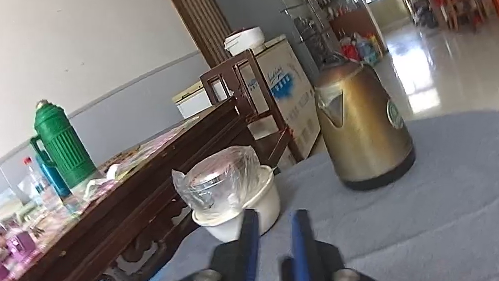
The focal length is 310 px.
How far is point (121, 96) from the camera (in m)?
1.772
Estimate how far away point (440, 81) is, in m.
2.264
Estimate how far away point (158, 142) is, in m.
0.892
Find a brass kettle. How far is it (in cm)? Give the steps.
Location: (367, 139)
Edge pixels: (339, 62), (384, 184)
Size in the image = sqrt((384 - 339)^2 + (184 - 62)^2) = 130 px
Real size ≈ 21.7 cm
Distance from the camera = focal length * real size / size in the image = 310 * 21.7 / 130 = 51.7 cm
